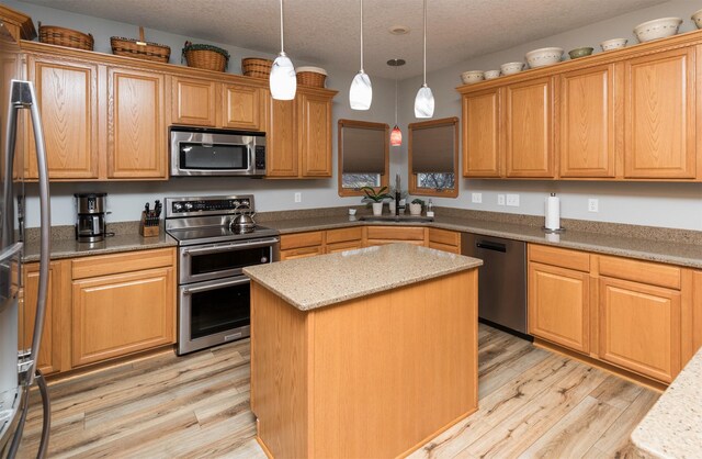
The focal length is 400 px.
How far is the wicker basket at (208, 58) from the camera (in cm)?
333.0
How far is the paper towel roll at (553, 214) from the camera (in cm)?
343.4
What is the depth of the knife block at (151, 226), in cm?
323.6
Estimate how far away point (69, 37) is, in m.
2.754
